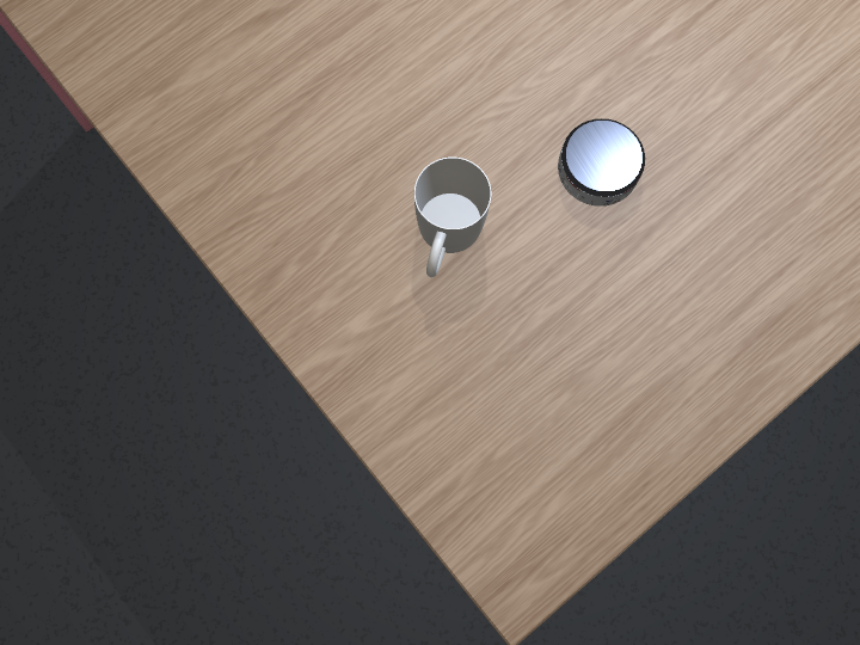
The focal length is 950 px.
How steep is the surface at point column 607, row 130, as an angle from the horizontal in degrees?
0
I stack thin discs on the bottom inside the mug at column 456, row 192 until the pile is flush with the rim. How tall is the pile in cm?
8
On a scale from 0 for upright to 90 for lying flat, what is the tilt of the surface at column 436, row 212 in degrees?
90
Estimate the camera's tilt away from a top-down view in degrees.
14
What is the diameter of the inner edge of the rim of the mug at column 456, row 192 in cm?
7
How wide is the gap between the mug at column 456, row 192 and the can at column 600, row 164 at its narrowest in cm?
9
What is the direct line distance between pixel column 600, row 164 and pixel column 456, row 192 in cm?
15
